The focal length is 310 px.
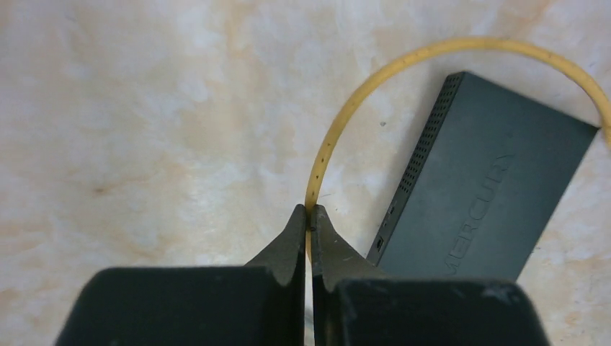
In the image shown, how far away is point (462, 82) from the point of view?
0.195 m

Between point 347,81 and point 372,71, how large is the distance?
1.9 centimetres

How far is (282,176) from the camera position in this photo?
0.229 meters

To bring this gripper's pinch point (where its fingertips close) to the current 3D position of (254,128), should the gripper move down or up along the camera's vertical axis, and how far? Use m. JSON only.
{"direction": "up", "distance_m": 0.051}

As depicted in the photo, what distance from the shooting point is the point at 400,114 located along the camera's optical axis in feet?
0.730

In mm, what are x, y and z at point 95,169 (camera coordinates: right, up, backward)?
(-158, 2, -226)

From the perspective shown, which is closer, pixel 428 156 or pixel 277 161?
pixel 428 156

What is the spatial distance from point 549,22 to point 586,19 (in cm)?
2.5

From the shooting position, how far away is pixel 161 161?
226mm

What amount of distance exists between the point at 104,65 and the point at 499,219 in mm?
292

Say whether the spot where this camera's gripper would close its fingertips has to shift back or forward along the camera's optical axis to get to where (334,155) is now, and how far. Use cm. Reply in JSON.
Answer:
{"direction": "forward", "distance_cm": 7.8}

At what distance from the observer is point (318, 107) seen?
0.221 m

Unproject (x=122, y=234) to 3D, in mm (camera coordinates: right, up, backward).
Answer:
(-143, -47, -236)

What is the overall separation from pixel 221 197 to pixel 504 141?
0.199m

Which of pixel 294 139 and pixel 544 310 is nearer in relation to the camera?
pixel 294 139

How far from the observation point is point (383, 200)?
0.234 meters

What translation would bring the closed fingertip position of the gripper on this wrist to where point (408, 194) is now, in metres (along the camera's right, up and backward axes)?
(0.066, 0.005, -0.060)

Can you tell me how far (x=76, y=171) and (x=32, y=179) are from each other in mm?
33

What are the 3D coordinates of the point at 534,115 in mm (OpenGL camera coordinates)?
(144, 37, -199)

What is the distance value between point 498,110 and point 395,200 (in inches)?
3.47

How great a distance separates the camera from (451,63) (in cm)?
21.6

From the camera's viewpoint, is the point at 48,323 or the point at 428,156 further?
the point at 48,323

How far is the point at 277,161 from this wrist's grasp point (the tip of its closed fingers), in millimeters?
86

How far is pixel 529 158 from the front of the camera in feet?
0.669

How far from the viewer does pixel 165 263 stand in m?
0.243

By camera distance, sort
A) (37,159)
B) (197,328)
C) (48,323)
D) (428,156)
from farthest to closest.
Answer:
(48,323)
(37,159)
(428,156)
(197,328)

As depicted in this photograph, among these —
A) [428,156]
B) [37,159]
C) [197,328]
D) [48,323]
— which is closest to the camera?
[197,328]
